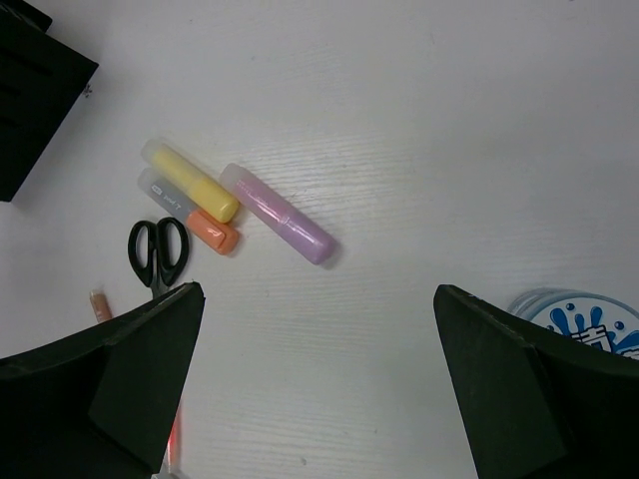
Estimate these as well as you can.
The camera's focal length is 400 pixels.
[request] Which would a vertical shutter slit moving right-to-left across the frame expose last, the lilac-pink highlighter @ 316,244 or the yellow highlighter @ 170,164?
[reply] the yellow highlighter
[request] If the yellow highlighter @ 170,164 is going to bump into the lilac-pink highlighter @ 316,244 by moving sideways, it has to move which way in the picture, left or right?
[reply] right
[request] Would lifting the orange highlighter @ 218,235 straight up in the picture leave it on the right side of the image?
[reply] no
